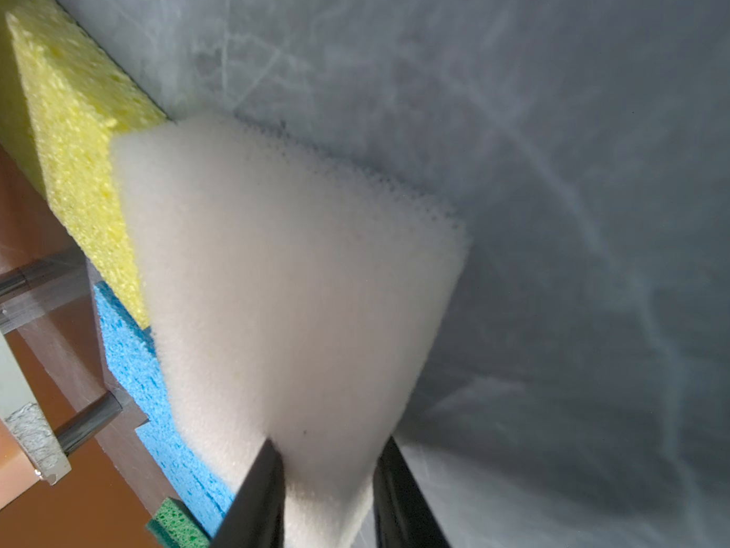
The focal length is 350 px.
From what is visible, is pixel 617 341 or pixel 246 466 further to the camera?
pixel 246 466

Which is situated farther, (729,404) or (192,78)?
(192,78)

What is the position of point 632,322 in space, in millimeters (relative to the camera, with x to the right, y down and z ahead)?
(40, 7, 59)

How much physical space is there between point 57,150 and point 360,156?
0.108m

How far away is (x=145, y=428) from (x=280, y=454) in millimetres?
183

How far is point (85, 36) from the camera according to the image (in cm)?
9.3

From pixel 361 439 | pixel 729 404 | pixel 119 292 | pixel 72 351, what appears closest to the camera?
pixel 729 404

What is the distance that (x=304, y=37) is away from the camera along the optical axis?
2.50 inches

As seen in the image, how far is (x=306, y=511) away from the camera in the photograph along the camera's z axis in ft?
0.299

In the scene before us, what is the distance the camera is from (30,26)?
0.277 feet

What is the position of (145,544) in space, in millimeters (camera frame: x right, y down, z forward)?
(-340, 388, 540)

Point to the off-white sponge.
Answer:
(289,292)

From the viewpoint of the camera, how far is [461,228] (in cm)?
6.5

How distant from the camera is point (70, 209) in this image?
0.401 feet

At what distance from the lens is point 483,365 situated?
0.077 metres

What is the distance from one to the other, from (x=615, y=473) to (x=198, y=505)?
0.240m

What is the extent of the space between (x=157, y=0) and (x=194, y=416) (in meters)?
0.108

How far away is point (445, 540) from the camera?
66 millimetres
